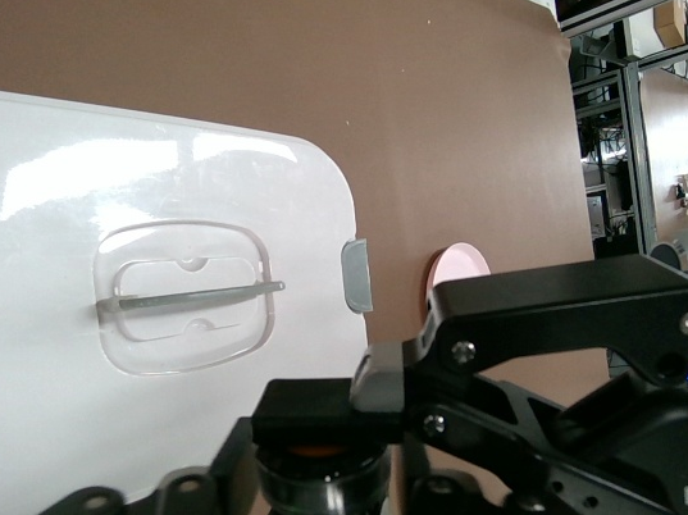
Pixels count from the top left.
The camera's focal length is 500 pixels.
### Find the box lid. Give the pixel, then the depth in meters. If it isn't there, say "unknown".
(139, 192), 0.314 metres

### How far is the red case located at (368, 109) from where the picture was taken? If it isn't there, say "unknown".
unknown

